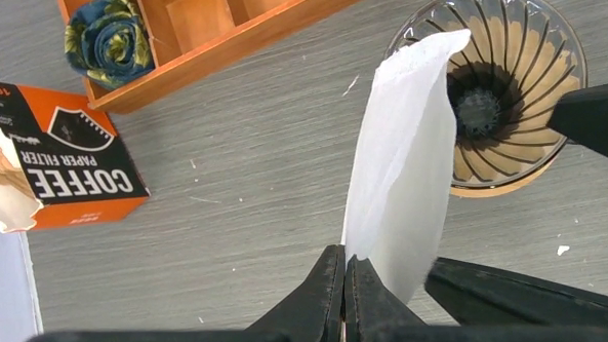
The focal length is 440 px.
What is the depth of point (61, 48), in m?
0.50
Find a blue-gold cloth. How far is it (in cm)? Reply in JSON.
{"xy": [108, 53], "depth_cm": 44.4}
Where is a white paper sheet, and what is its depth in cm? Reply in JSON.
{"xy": [404, 152], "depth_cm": 12.2}
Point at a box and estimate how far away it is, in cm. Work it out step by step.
Pixel: (36, 146)
Opposite edges: (1, 82), (80, 224)
Size in pixels = sqrt((80 - 1)**2 + (224 - 82)**2) = 162 px
Physical size ~ 14.2 cm
Depth = focal length * physical size / size in pixels = 440 * 14.2 / 162 = 38.6 cm
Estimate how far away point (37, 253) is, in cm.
52.7
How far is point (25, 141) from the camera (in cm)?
37.3
